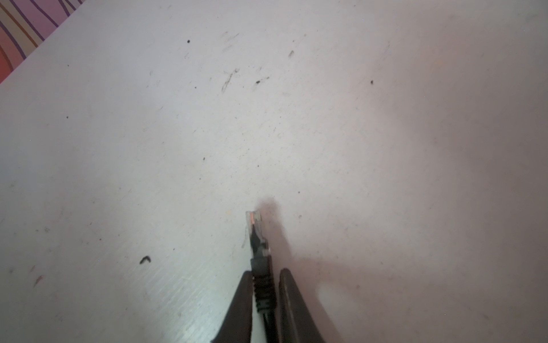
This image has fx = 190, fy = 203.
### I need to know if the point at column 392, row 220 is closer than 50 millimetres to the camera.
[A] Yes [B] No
[B] No

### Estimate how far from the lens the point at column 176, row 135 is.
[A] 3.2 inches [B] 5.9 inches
[B] 5.9 inches

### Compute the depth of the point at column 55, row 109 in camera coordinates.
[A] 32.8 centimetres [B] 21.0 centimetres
[B] 21.0 centimetres

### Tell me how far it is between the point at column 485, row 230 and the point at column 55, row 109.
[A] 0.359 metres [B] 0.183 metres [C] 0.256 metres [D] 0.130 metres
[A] 0.359 metres

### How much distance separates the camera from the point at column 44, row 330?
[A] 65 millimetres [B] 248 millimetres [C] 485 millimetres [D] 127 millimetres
[D] 127 millimetres

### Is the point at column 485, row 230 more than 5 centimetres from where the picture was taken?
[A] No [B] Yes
[B] Yes

